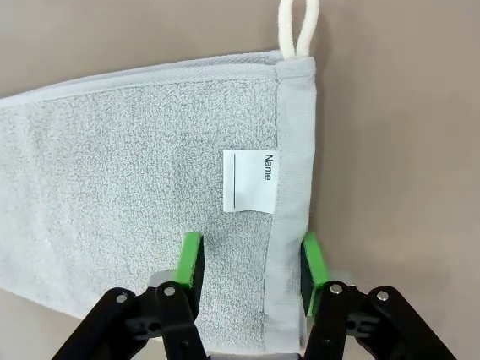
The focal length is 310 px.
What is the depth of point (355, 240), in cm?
15.3
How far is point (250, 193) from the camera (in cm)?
14.9
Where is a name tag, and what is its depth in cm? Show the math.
Location: (250, 179)
Edges: (223, 181), (277, 181)
Size in pixels = 277 - 223 = 54 px
Physical size: about 2.6 cm
Distance = focal length * physical size / size in pixels = 310 * 2.6 / 54 = 14.9 cm
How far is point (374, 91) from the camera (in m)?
0.133
